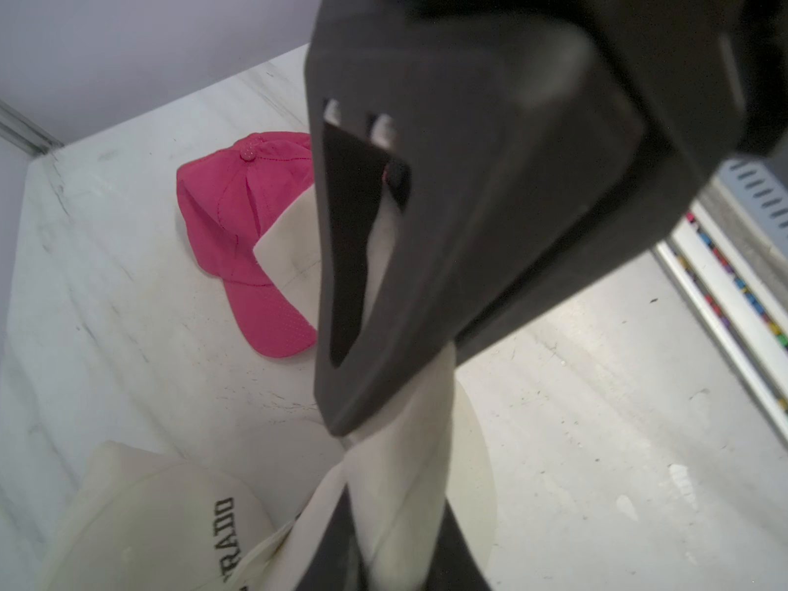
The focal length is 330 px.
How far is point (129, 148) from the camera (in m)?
0.48
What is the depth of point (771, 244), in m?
0.30
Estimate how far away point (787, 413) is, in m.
0.26
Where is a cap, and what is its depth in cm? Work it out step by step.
Location: (238, 187)
Opposite edges: (244, 138), (247, 340)
Size in pixels = sqrt((247 - 244)^2 + (340 - 138)^2) = 202 px
Actual size: about 21.1 cm
Distance = focal length * actual size / size in pixels = 330 * 21.1 / 202 = 34.5 cm
